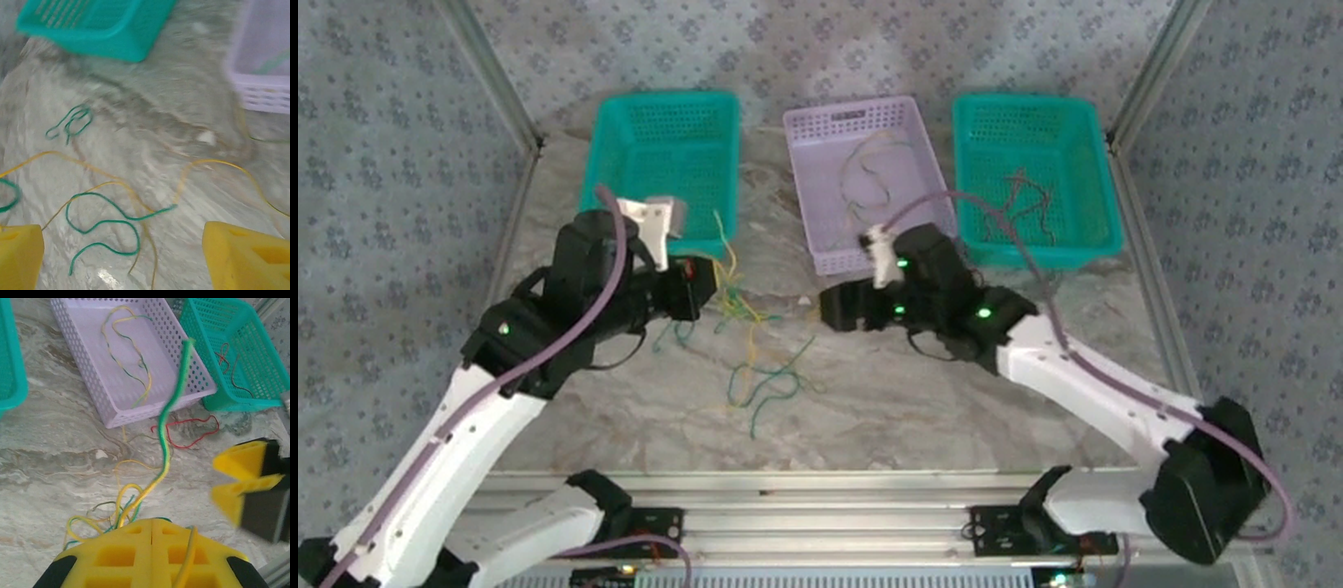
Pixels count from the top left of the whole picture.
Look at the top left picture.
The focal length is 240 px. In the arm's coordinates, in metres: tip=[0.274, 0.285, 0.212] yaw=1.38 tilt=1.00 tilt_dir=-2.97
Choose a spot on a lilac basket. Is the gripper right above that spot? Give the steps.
Lilac basket: pixel (273, 99)
Spot straight below the gripper: (211, 250)
Gap right in the picture ≈ 0.091 m
Gap up in the picture ≈ 0.131 m
Picture right, in the arm's axes = (cos(yaw), sin(yaw)) = (cos(1.38), sin(1.38)) = (0.190, 0.982)
Picture up, in the arm's axes = (-sin(yaw), cos(yaw)) = (-0.982, 0.190)
Move = gap right · picture right + gap up · picture up = 0.091 · (0.190, 0.982) + 0.131 · (-0.982, 0.190) = (-0.111, 0.114) m
Goal = tip + move = (0.274, 0.285) + (-0.111, 0.114) = (0.163, 0.399) m
Distance to move = √((-0.111)² + 0.114²) = 0.159 m
Lined up (within 0.02 m)? 0.159 ≥ 0.02, so no
